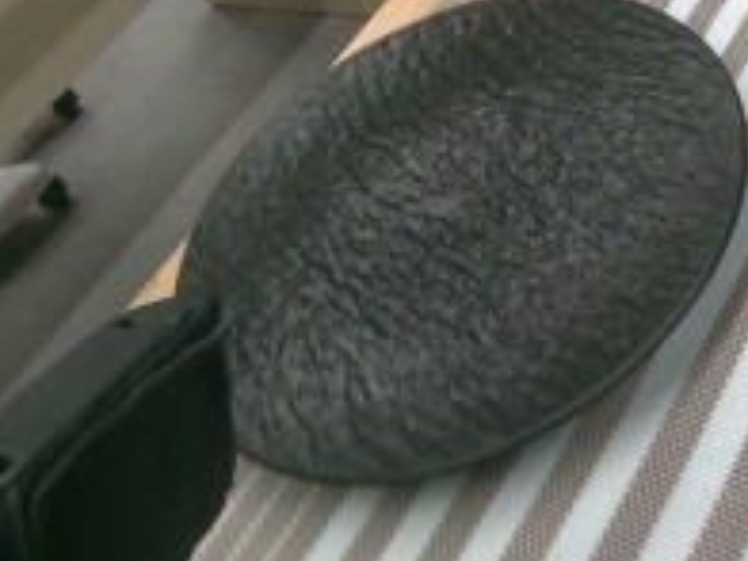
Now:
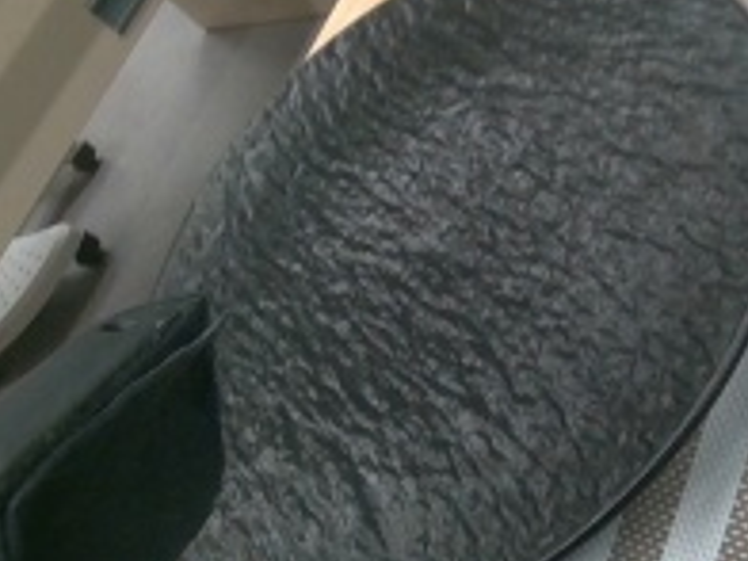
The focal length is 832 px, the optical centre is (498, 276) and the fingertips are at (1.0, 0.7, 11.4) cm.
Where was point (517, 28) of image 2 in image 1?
[546, 55]
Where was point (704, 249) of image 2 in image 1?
[668, 242]
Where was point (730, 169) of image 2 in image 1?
[698, 188]
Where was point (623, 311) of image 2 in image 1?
[599, 278]
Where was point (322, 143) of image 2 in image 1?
[366, 117]
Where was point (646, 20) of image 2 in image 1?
[652, 69]
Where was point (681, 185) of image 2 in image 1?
[658, 195]
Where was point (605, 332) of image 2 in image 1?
[582, 292]
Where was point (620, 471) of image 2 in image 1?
[580, 389]
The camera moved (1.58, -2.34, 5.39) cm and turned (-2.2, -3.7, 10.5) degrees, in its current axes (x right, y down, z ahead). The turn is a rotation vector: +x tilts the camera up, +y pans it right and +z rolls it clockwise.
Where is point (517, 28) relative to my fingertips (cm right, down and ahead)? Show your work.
In image 1: (546, 55)
Lens distortion: small
Without the rotation = (546, 55) rotated by (2.2, 3.7, -10.5) degrees = (556, 9)
Shift in x = 556 - 517 = 39 px
Pixels from centre = 556 - 498 = 58 px
Depth = (focal length × move right - pixels from centre × move ahead) / shift = (832 × 1.58 - 58 × 5.39) / 39 = (1314.56 - 312.62) / 39 = 1001.94 / 39 = 25.7 cm
Right of the camera = (x - centre x) × depth / focal length = (517 - 498) × 25.7 / 832 = 0.6 cm
Down from the camera = (y - centre y) × depth / focal length = (28 - 276) × 25.7 / 832 = -7.7 cm
From the fingertips = (right, down, depth) - fingertips = (0.6, -7.7, 25.7) - (1.0, 0.7, 11.4) = (-0.4, -8.4, 14.3) cm
Would the fingertips close on that exact spot? no
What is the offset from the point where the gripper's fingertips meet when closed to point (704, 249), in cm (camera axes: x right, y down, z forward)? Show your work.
In image 1: (668, 242)
Lens distortion: small
Without the rotation = (668, 242) rotated by (2.2, 3.7, -10.5) degrees = (713, 173)
Shift in y = 173 - 249 = -76 px
Pixels from centre = 173 - 276 = -103 px
Depth = (focal length × move down - pixels from centre × move ahead) / shift = (832 × (-2.34) - (-103) × 5.39) / (-76) = (-1946.88 - (-555.17)) / (-76) = -1391.71 / (-76) = 18.3 cm
Right of the camera = (x - centre x) × depth / focal length = (704 - 498) × 18.3 / 832 = 4.5 cm
Down from the camera = (y - centre y) × depth / focal length = (249 - 276) × 18.3 / 832 = -0.6 cm
From the fingertips = (right, down, depth) - fingertips = (4.5, -0.6, 18.3) - (1.0, 0.7, 11.4) = (3.5, -1.3, 6.9) cm
Would the fingertips close on that exact spot? no
